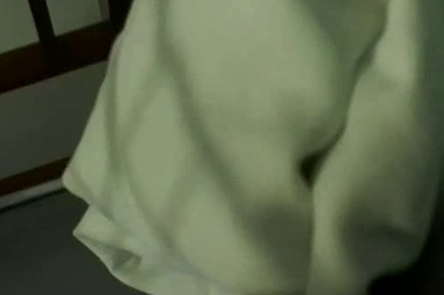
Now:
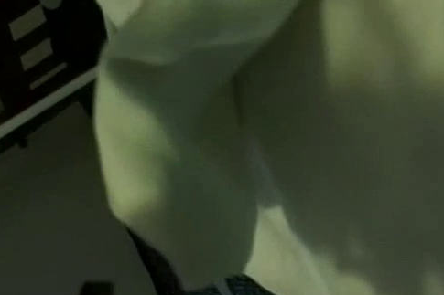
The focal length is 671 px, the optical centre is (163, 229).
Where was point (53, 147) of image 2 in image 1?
hidden
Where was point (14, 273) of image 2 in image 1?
[87, 292]
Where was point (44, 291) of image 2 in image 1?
out of view
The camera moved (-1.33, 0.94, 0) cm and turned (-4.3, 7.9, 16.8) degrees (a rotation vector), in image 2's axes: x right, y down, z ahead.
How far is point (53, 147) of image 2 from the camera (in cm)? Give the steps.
In image 1: hidden, so can't triangulate
Depth by eye ≈ 165.0 cm
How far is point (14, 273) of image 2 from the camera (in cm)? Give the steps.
In image 1: (87, 292)
Lens distortion: small
With the camera's turn undone = (87, 292) rotated by (4.3, -7.9, -16.8) degrees = (8, 276)
Parallax in x = 8 - 14 = -6 px, too small to triangulate
Depth by eye ≈ 159.2 cm
